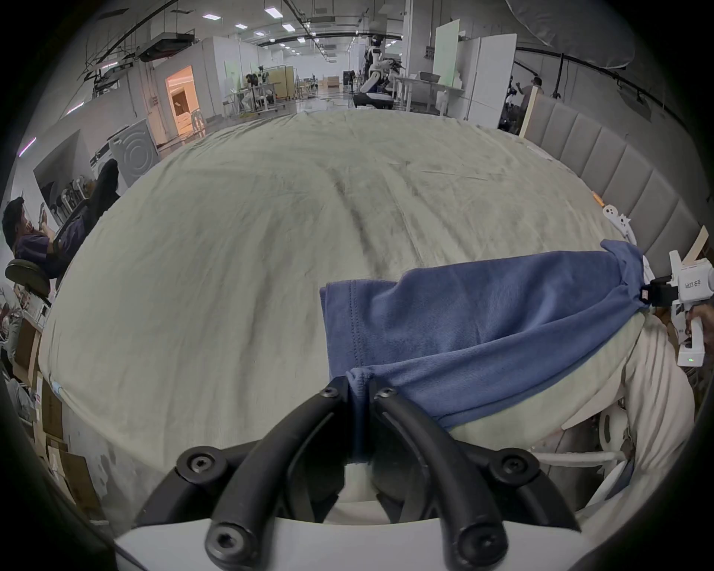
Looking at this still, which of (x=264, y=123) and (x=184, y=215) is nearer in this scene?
(x=184, y=215)

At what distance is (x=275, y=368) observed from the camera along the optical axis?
131mm

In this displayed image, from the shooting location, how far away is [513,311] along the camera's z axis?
135mm

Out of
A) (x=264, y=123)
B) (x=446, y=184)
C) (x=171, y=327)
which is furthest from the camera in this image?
(x=264, y=123)

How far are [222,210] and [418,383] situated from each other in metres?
0.302

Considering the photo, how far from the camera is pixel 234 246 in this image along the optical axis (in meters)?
0.199

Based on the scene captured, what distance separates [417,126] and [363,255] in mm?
633

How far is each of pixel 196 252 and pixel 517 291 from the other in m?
0.322

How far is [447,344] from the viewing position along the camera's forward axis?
13.0 centimetres

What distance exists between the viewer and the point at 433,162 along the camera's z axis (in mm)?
341

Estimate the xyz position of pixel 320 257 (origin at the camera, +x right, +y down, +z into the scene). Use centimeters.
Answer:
(-3.3, -2.6, 19.0)

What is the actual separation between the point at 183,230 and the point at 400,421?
32.4cm

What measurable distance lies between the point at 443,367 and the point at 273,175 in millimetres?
346

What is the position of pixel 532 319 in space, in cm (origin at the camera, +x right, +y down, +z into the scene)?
(14.3, 2.7, 13.3)

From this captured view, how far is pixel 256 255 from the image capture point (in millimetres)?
191

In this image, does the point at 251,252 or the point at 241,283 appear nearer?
the point at 241,283

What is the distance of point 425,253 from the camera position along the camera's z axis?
0.197 metres

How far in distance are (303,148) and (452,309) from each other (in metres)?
0.422

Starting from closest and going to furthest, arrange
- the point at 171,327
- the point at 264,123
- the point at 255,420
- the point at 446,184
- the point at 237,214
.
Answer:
the point at 255,420
the point at 171,327
the point at 237,214
the point at 446,184
the point at 264,123

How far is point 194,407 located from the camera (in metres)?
0.107

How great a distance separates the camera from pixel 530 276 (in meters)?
0.145

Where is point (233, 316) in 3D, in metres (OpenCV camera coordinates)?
(-0.100, 0.025, 0.152)

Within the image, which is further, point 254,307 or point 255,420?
point 254,307
